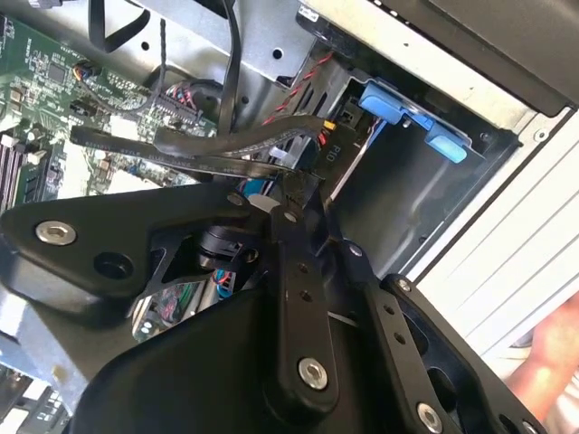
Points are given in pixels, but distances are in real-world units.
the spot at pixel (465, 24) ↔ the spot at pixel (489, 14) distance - 0.8cm
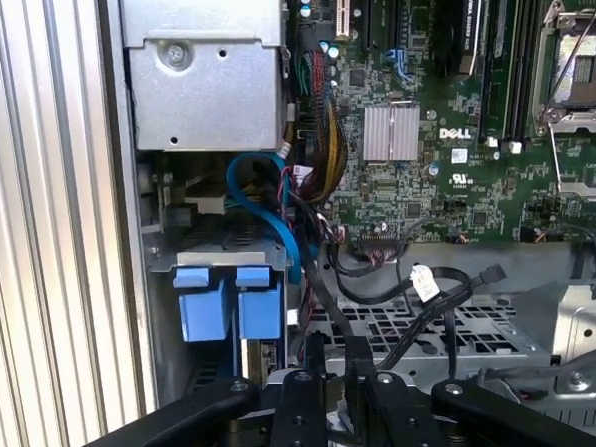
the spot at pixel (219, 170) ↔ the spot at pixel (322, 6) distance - 14.5cm
